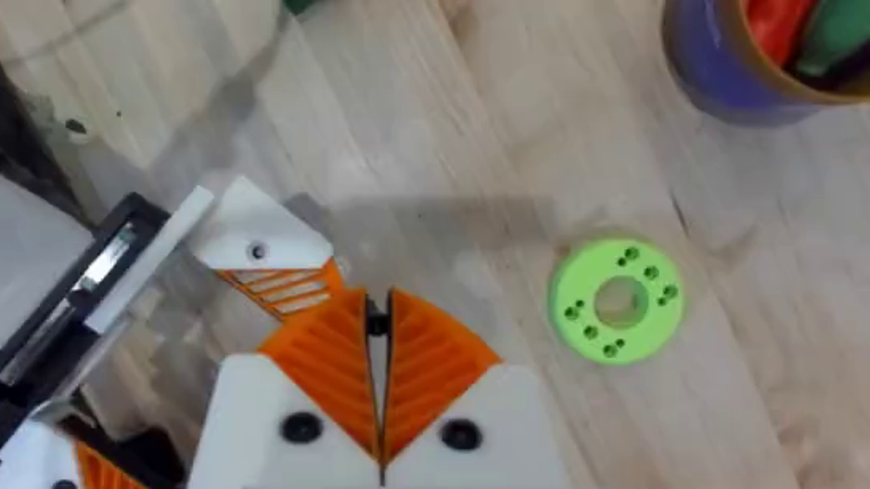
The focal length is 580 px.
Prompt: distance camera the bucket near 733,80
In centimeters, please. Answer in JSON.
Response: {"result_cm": 34.3}

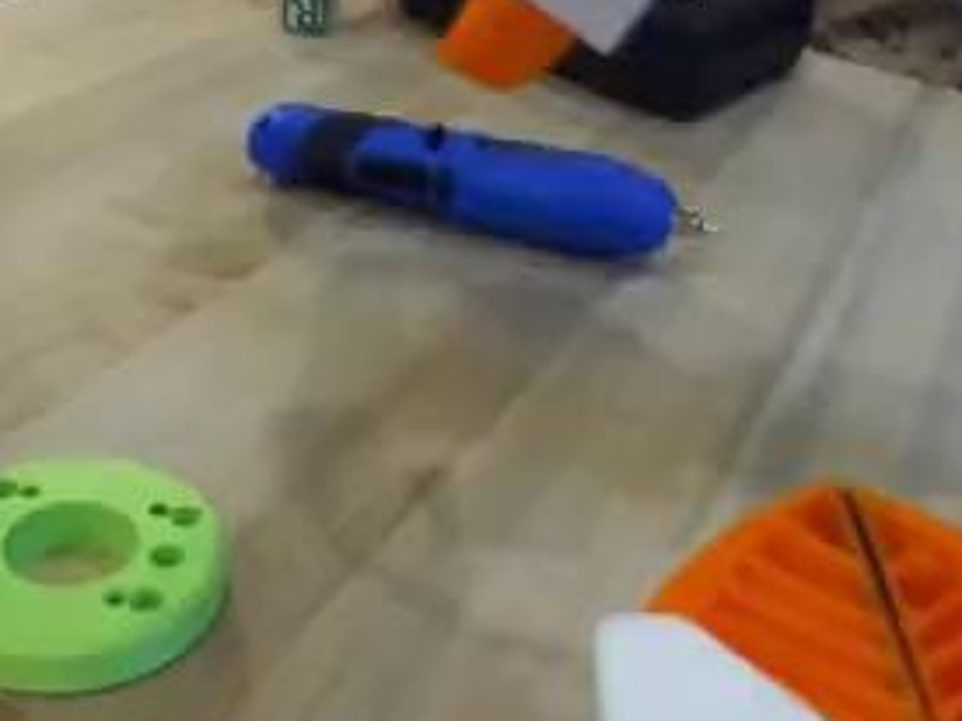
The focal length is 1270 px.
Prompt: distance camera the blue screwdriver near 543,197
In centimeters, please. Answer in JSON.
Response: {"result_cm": 58.7}

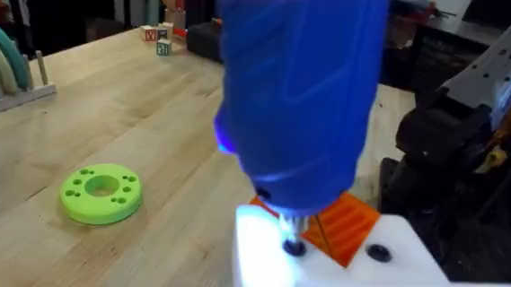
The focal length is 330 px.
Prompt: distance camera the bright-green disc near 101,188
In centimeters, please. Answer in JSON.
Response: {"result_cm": 39.4}

